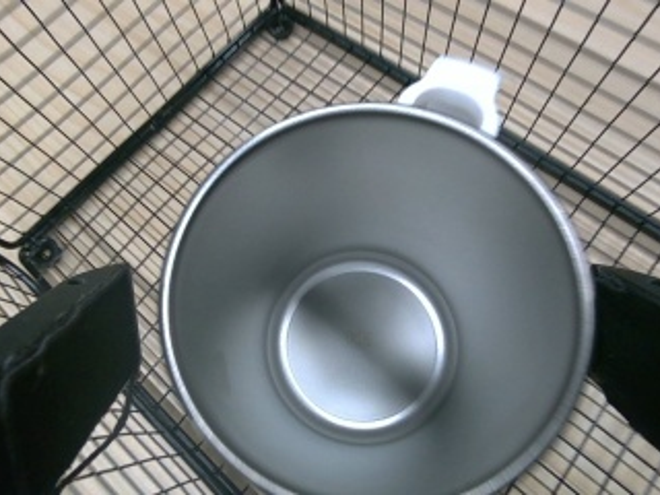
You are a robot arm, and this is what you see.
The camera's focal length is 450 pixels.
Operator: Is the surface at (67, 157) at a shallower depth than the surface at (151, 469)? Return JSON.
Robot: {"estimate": false}
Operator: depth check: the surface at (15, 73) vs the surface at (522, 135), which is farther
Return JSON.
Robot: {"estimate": "surface at (15, 73)"}
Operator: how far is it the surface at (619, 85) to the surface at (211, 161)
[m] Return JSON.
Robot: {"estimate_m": 0.211}
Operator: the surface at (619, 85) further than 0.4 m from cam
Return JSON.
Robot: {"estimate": false}
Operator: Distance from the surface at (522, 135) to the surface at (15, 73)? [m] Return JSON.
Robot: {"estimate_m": 0.292}
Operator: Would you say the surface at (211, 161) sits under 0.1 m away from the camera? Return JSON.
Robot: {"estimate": false}
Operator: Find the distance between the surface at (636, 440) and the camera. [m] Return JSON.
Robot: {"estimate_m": 0.177}
